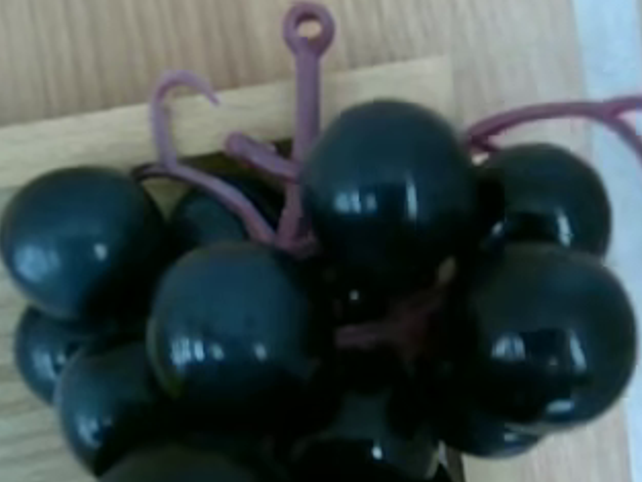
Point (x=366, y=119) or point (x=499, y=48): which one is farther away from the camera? point (x=499, y=48)
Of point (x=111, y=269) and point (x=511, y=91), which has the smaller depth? point (x=111, y=269)
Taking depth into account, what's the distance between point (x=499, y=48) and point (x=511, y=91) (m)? 0.008
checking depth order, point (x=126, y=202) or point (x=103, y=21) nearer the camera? point (x=126, y=202)
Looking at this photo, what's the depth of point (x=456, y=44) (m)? 0.135
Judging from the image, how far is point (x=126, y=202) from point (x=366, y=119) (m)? 0.032
